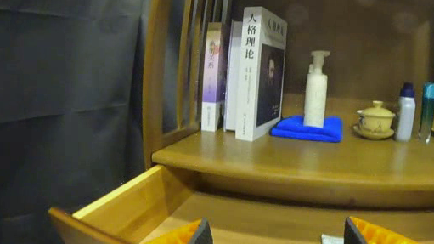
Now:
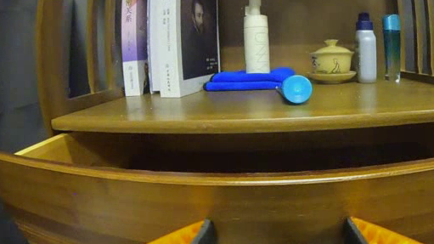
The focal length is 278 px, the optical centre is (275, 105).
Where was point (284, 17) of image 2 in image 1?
[341, 68]
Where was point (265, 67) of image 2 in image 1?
[320, 120]
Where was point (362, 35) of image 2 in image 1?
[404, 101]
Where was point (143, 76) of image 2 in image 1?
[218, 115]
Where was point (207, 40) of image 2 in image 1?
[275, 90]
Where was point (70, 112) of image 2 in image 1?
[164, 147]
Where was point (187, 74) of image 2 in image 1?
[259, 122]
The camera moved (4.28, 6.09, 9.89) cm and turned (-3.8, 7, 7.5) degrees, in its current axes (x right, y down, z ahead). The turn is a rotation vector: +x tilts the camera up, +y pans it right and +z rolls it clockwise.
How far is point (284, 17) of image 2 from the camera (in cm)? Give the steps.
Match in image 1: (341, 68)
Lens distortion: too large to triangulate
Depth ≈ 56.1 cm
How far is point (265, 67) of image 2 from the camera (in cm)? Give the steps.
Match in image 1: (320, 120)
Lens distortion: too large to triangulate
Depth ≈ 48.1 cm
